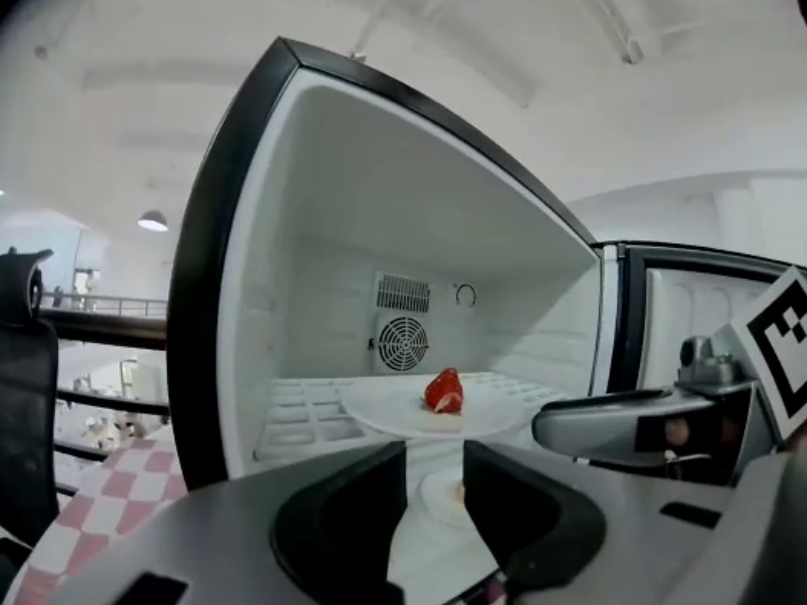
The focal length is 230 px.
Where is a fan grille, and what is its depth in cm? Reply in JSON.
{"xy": [403, 345], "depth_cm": 33.1}
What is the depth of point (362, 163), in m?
0.134
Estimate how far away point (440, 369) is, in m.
0.386
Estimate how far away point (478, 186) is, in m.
0.158
